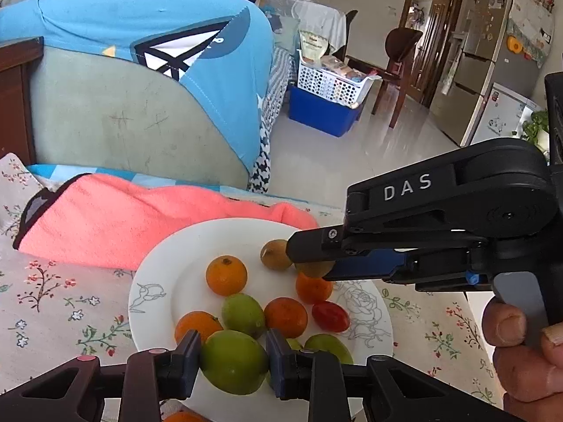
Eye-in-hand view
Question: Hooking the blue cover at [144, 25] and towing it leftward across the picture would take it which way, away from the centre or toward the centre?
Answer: Away from the centre.

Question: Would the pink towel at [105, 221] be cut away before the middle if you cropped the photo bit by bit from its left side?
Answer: Yes.

